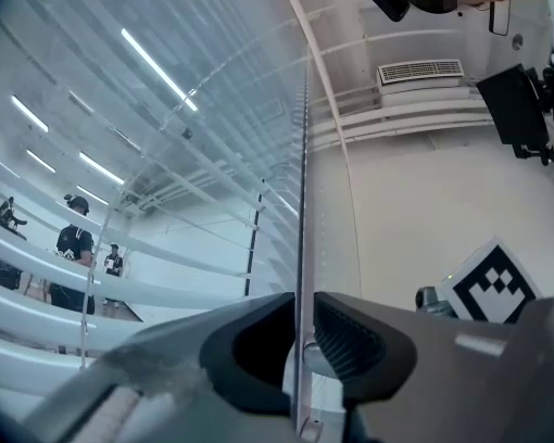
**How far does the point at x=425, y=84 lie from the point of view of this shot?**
Approximately 36.8in.

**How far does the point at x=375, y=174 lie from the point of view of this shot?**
Approximately 63.5in.

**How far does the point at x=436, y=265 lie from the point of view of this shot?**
Approximately 42.0in.

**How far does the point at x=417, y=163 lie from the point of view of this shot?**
Approximately 54.8in.

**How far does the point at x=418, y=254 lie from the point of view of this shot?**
Approximately 46.4in.

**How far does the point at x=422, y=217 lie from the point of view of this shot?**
Approximately 49.0in.

